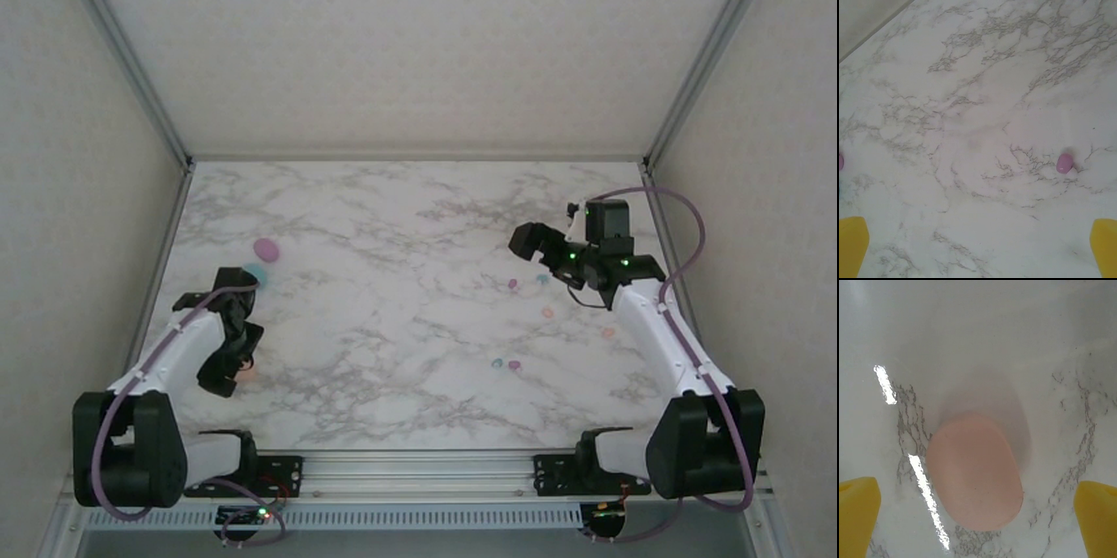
closer to camera (the point at (1093,309) vs the point at (879,454))	the point at (1093,309)
closer to camera (the point at (854,346) vs the point at (924,520))	the point at (854,346)
the point at (1093,309) distance from the point at (924,520)	149 mm
the point at (1065,391) depth from viewpoint	118 mm
the point at (951,485) range from camera	112 mm
